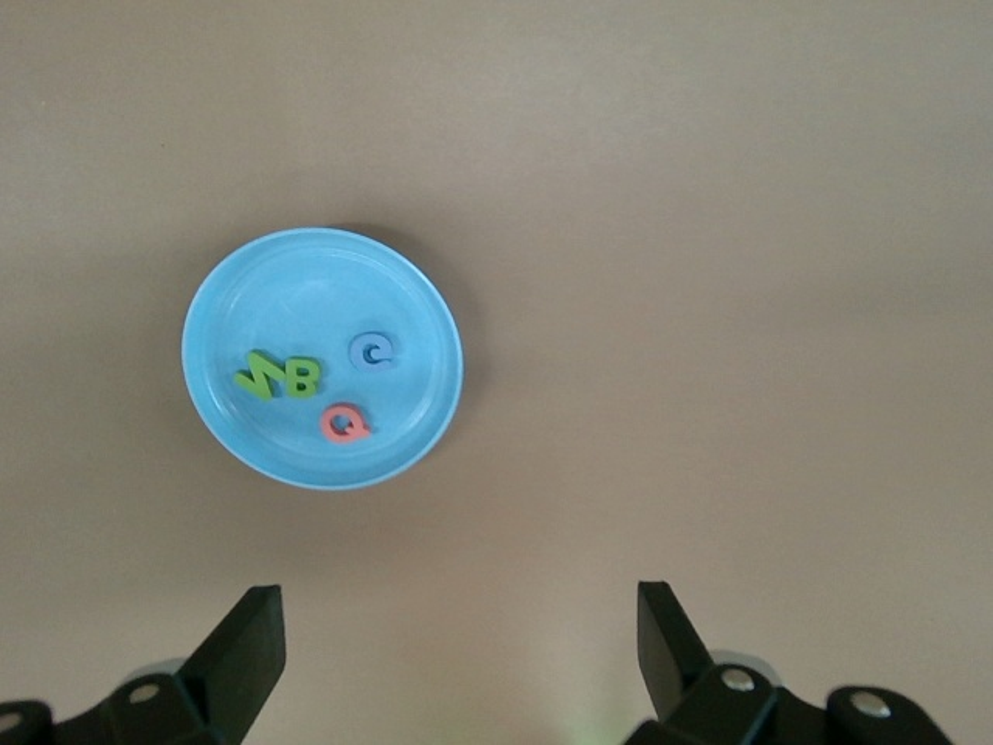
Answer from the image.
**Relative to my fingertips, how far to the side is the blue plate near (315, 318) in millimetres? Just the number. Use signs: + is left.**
+122

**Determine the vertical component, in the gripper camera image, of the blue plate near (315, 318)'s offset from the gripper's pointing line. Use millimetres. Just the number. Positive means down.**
-68

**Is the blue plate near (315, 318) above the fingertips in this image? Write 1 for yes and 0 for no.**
1

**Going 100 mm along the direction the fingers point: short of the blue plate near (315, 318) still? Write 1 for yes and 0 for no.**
1

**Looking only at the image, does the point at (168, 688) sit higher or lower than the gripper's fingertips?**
lower

